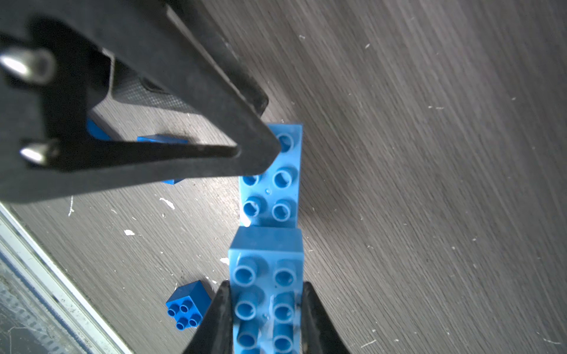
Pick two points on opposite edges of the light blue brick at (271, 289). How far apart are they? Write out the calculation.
Physical size ≈ 3.0 cm
Edges: (231, 289), (302, 289)
Size in pixels = 302 - 231 = 71 px
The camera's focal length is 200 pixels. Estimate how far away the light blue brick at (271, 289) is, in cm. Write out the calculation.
Distance = focal length * physical size / size in pixels = 200 * 3.0 / 71 = 8.5 cm
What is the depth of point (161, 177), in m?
0.068
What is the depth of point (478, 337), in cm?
16.5
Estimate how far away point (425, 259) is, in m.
0.157
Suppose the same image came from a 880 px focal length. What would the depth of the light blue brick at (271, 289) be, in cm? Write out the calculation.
Distance = focal length * physical size / size in pixels = 880 * 3.0 / 71 = 37.2 cm
